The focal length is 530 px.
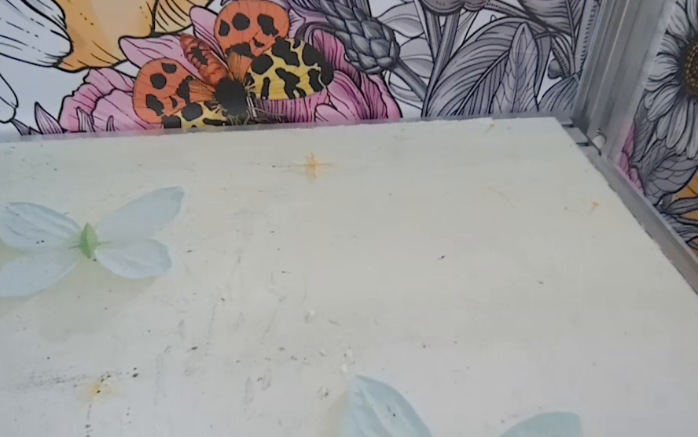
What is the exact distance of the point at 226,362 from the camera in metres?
0.25

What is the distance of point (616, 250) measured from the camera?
0.30m

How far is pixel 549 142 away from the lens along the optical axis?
1.304ft

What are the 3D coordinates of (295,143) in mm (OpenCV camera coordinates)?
(-37, -46, 394)

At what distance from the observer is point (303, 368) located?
24.3cm

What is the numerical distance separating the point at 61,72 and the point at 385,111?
9.50 inches

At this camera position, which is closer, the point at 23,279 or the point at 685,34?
the point at 23,279

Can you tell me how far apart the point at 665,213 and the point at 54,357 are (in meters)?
0.41

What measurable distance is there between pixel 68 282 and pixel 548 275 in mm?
259

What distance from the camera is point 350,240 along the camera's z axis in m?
0.31

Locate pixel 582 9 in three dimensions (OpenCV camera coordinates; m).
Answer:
(0.187, -0.151, 0.432)

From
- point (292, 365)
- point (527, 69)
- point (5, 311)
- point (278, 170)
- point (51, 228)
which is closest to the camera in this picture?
point (292, 365)

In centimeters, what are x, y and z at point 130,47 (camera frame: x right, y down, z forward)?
(-15.3, -10.9, 41.2)

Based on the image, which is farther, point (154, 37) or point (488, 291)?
point (154, 37)

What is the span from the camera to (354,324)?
263 mm

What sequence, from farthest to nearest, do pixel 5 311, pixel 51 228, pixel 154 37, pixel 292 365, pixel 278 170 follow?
pixel 154 37 → pixel 278 170 → pixel 51 228 → pixel 5 311 → pixel 292 365

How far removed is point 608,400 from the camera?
0.737ft

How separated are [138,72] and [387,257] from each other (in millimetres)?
244

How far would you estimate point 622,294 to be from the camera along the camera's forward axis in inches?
10.88

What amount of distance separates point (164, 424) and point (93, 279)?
4.04 inches

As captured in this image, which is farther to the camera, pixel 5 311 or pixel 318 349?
pixel 5 311

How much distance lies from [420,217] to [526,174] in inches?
3.57

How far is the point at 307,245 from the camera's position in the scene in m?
0.31
